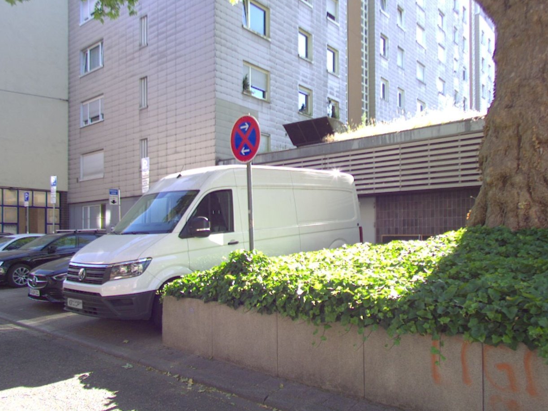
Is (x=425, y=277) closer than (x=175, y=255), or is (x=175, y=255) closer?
(x=425, y=277)

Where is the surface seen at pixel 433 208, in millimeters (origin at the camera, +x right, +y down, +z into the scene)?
(4588, 97, 12946)

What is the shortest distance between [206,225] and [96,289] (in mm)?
1758

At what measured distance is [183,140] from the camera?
1856 centimetres

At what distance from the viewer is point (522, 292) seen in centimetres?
346

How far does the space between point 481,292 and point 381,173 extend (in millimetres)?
9604

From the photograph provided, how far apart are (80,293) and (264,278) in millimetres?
3189

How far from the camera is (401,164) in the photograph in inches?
557

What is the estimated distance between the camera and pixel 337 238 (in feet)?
32.2

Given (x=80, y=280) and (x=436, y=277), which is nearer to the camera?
(x=436, y=277)

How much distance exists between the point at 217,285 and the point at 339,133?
11173 millimetres

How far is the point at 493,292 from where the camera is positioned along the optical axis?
3.45m

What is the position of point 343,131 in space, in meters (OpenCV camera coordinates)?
(2.43, -2.52, 15.95)

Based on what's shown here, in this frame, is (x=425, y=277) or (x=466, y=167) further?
(x=466, y=167)

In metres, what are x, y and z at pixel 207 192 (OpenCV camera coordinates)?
(-1.06, -0.19, 7.09)

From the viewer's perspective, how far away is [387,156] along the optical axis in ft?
42.9

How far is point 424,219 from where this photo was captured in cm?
1310

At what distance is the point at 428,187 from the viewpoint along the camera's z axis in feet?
39.9

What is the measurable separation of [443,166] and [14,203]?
20898 mm

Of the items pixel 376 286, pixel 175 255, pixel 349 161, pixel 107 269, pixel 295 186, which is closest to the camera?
pixel 376 286

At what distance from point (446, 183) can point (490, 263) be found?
7808mm

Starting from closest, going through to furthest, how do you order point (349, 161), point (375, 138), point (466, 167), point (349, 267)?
point (349, 267) → point (466, 167) → point (375, 138) → point (349, 161)

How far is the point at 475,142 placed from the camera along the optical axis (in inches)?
452
